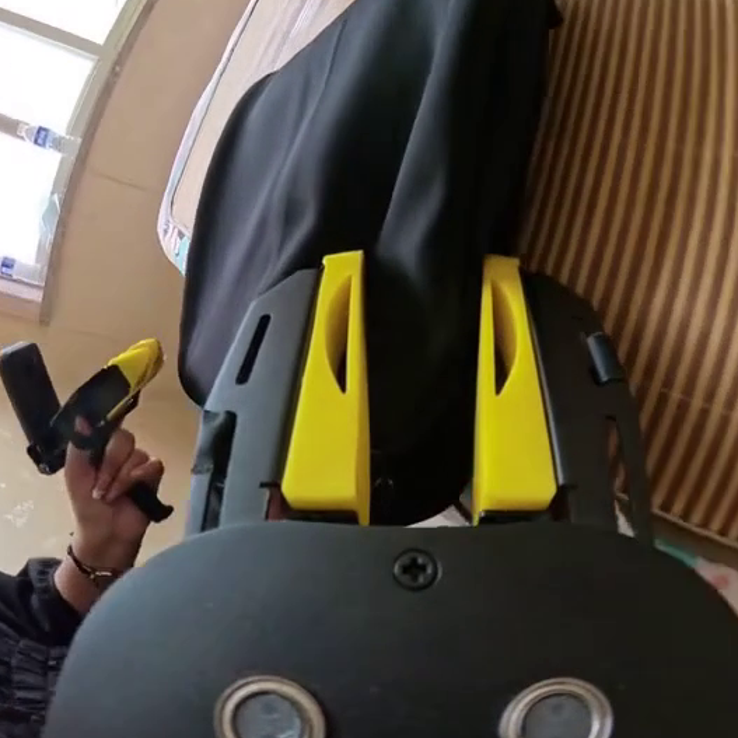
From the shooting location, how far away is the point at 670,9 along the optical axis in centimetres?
7.5

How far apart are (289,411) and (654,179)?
0.128 metres

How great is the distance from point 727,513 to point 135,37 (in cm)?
161.1

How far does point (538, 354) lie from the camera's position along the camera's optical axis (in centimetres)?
8.1

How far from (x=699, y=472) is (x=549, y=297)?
0.071 m

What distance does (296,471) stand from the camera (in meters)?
0.071

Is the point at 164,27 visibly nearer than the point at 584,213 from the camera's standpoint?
No

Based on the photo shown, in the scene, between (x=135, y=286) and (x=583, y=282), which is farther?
(x=135, y=286)

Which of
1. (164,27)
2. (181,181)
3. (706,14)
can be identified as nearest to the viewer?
(706,14)

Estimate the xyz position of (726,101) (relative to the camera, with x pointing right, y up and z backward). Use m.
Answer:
(0.118, 0.080, -0.071)

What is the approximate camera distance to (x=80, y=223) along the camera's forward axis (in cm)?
106.7

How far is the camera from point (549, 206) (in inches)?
4.83

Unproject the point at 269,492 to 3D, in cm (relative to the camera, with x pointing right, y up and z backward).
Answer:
(-1.8, -2.2, -6.8)

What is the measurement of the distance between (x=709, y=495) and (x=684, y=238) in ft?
0.257

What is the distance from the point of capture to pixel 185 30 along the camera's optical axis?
900 mm

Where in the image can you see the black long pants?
(401, 114)

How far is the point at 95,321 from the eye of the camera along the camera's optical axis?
1.238 meters

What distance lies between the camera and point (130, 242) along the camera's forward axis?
1.177m
